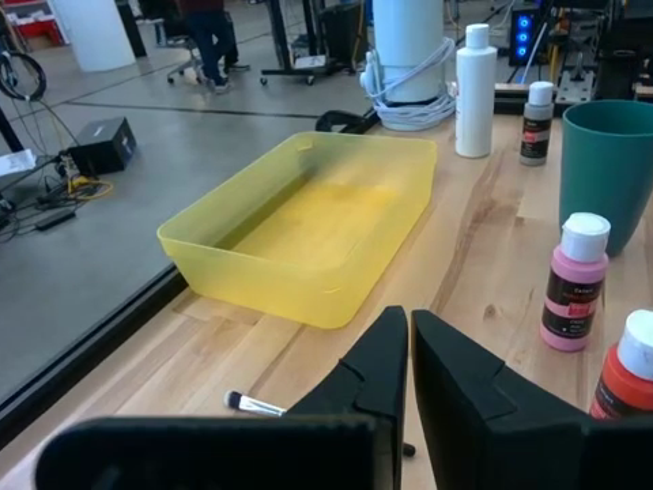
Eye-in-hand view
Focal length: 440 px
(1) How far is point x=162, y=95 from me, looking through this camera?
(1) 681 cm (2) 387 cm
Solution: (2)
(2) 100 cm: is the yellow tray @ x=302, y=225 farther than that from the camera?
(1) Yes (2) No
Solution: (2)
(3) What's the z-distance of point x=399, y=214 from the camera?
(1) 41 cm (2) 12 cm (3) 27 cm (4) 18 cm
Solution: (1)
